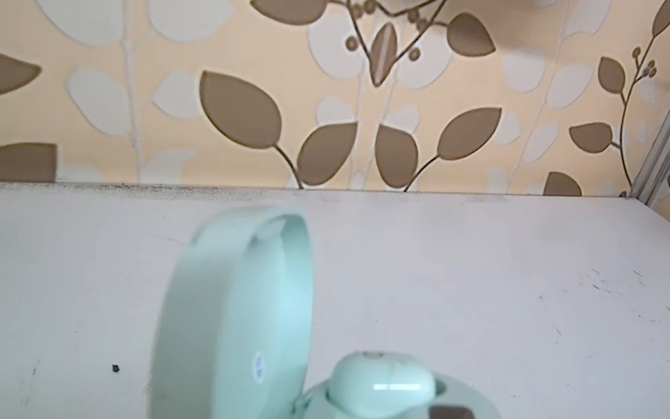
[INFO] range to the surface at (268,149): 61.3 cm
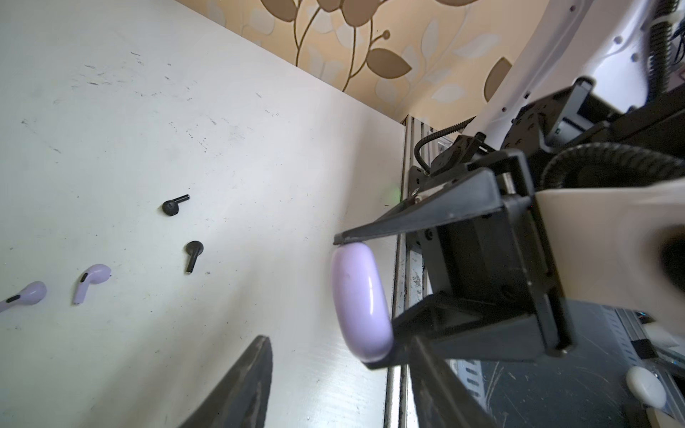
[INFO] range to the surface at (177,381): 20.2 cm
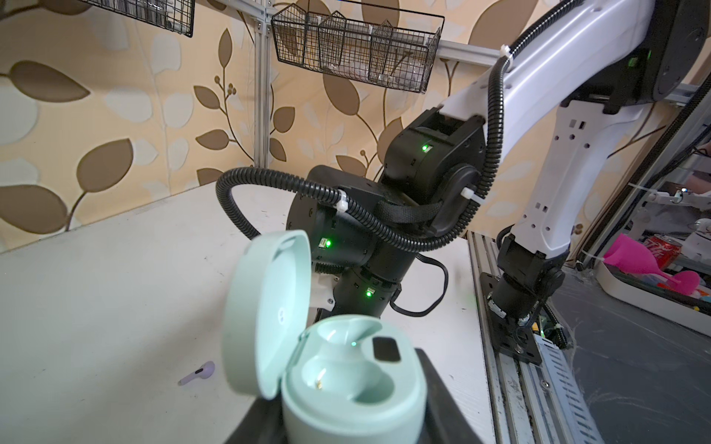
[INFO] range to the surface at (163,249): 43.4 cm
